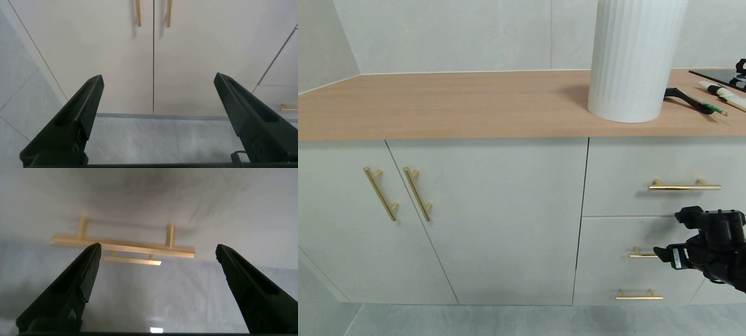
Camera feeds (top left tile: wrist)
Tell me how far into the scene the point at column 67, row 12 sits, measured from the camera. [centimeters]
I'd estimate 40.8cm.
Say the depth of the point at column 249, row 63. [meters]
It's about 0.487m away.
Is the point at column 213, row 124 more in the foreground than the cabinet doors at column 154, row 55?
No
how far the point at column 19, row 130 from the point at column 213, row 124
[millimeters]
Roughly 809mm.
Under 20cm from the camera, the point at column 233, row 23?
No
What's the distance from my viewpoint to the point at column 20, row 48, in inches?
The depth is 18.8in.
